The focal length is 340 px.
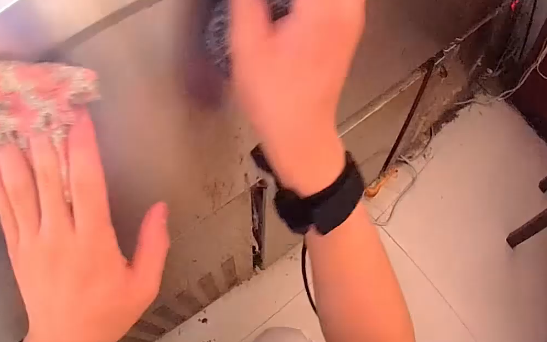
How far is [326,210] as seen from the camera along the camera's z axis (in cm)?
21.4

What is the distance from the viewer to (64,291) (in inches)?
6.05

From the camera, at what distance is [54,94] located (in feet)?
0.42

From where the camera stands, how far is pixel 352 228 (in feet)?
0.84

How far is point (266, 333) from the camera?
0.55 meters

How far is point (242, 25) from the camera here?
172mm

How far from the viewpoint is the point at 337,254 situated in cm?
25.7

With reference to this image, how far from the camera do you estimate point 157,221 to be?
0.673 feet

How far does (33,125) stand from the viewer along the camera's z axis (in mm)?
132

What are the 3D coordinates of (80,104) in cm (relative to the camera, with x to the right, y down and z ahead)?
(-9.3, -3.6, 14.6)
